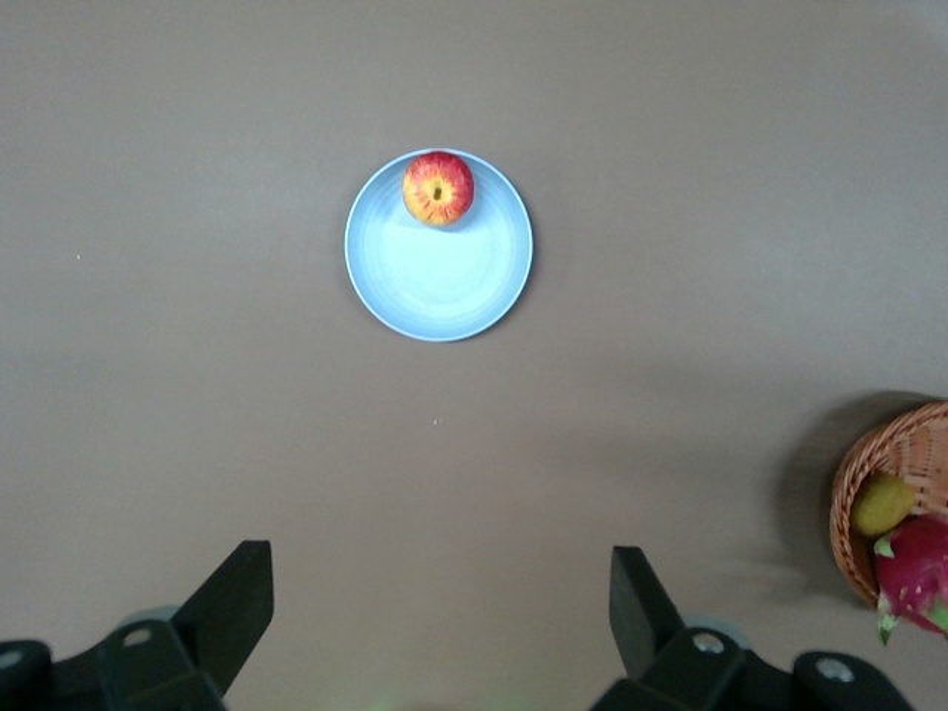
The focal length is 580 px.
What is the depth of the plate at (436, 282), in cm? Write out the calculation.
Actual size ≈ 19.9 cm
Opposite edges: (345, 245), (532, 245)
Size in pixels = 532 - 345 = 187 px
Depth = focal length × actual size / size in pixels = 580 × 19.9 / 187 = 61.7 cm
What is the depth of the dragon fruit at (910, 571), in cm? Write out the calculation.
Actual size ≈ 9.7 cm
Opposite edges: (910, 519), (910, 621)
Size in pixels = 621 - 519 = 102 px
Depth = focal length × actual size / size in pixels = 580 × 9.7 / 102 = 55.2 cm
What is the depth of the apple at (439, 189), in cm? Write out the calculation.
Actual size ≈ 7.1 cm
Opposite edges: (439, 151), (439, 225)
Size in pixels = 225 - 151 = 74 px
Depth = focal length × actual size / size in pixels = 580 × 7.1 / 74 = 55.6 cm
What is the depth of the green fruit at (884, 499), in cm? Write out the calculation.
Actual size ≈ 6.5 cm
Opposite edges: (856, 528), (903, 481)
Size in pixels = √((903 - 856)² + (528 - 481)²) = 66 px
Depth = focal length × actual size / size in pixels = 580 × 6.5 / 66 = 57.1 cm
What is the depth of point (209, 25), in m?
0.609
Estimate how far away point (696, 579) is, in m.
0.662
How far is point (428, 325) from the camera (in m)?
0.627
